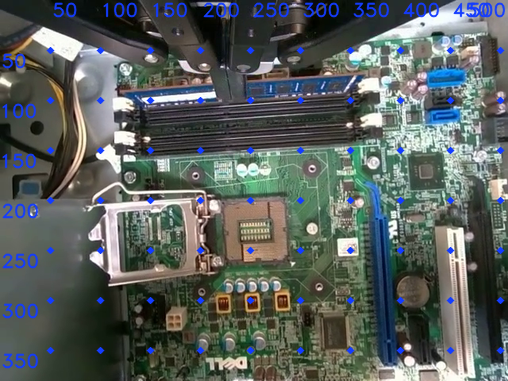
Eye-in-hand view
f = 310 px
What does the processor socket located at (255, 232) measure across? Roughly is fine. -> About 40 millimetres.
